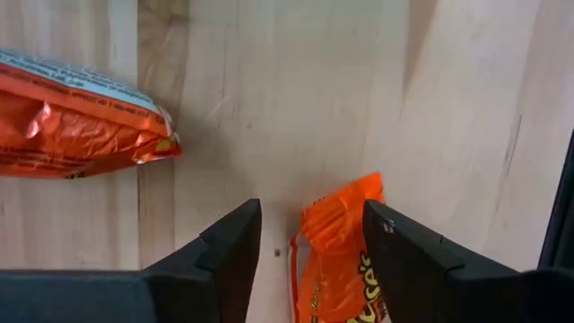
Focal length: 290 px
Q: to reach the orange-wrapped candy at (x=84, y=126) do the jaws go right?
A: nope
